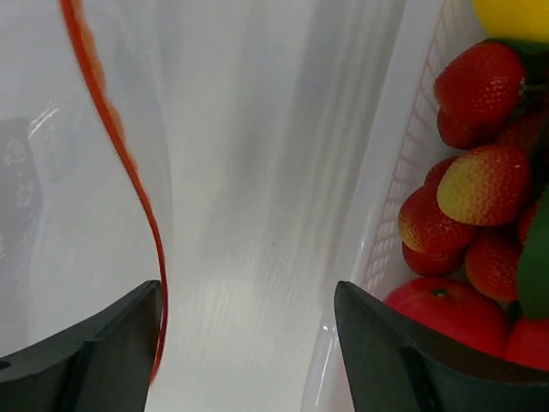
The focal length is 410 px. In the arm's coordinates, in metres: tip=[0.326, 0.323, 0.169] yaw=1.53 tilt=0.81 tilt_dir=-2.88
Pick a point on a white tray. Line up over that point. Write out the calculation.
White tray: at (440, 25)
Spot straight below the gripper: (312, 242)
Offset right in the picture ≈ 0.070 m
Offset up in the picture ≈ 0.106 m
Picture right, in the arm's axes = (cos(yaw), sin(yaw)) = (cos(1.53), sin(1.53)) = (0.041, 0.999)
Picture up, in the arm's axes = (-sin(yaw), cos(yaw)) = (-0.999, 0.041)
Move = offset right × picture right + offset up × picture up = 0.070 × (0.041, 0.999) + 0.106 × (-0.999, 0.041) = (-0.103, 0.074) m
Target = tip + move = (0.326, 0.323) + (-0.103, 0.074) = (0.223, 0.397) m
Distance to move = √((-0.103)² + 0.074²) = 0.127 m
Lined up before the move (within 0.02 m)? 0.127 ≥ 0.02, so no
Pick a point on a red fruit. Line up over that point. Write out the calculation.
Red fruit: at (445, 305)
Spot straight below the gripper: (312, 242)
Offset right in the picture ≈ 0.081 m
Offset up in the picture ≈ -0.024 m
Picture right, in the arm's axes = (cos(yaw), sin(yaw)) = (cos(1.53), sin(1.53)) = (0.041, 0.999)
Picture up, in the arm's axes = (-sin(yaw), cos(yaw)) = (-0.999, 0.041)
Move = offset right × picture right + offset up × picture up = 0.081 × (0.041, 0.999) + (-0.024) × (-0.999, 0.041) = (0.027, 0.080) m
Target = tip + move = (0.326, 0.323) + (0.027, 0.080) = (0.353, 0.403) m
Distance to move = √(0.027² + 0.080²) = 0.084 m
Lined up before the move (within 0.02 m)? 0.084 ≥ 0.02, so no
